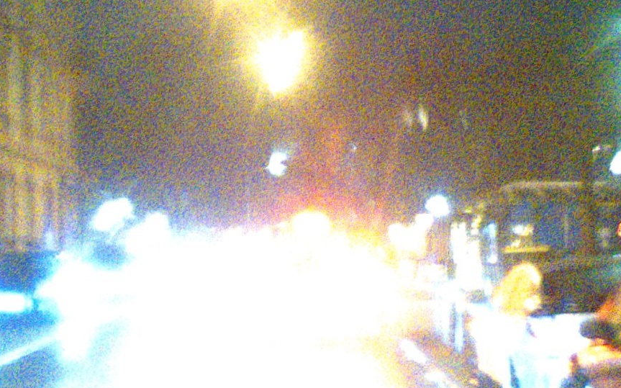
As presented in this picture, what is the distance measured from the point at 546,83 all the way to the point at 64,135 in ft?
70.4

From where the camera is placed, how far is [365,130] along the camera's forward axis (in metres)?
62.4

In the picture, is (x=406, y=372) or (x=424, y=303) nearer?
(x=406, y=372)

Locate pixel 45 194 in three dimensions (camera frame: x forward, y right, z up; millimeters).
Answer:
(44531, -10132, -31)

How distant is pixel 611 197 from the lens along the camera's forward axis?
33.4 m

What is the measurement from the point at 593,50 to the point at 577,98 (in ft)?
4.45

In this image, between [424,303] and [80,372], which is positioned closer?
[80,372]

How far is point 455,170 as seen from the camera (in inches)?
2041

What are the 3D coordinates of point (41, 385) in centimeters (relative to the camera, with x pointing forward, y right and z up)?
(1325, -308, -209)

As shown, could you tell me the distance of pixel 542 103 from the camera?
108 feet

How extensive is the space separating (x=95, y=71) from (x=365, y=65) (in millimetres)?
17775

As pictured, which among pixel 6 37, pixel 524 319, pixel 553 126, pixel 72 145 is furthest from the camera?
pixel 72 145

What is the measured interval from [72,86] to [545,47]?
935 inches

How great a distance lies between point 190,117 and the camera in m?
62.0

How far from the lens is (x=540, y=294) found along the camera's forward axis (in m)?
9.71

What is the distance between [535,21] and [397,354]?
60.9ft

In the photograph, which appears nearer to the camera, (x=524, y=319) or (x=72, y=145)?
(x=524, y=319)

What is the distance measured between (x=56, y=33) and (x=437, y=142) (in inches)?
612

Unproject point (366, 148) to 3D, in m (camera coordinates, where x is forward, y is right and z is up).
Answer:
(62.69, 3.01, 2.31)

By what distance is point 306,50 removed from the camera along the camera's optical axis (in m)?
64.2

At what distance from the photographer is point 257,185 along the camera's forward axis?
61.2m

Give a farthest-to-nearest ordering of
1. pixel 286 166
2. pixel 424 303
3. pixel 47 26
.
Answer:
pixel 286 166 → pixel 47 26 → pixel 424 303

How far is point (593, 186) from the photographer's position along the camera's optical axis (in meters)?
32.1
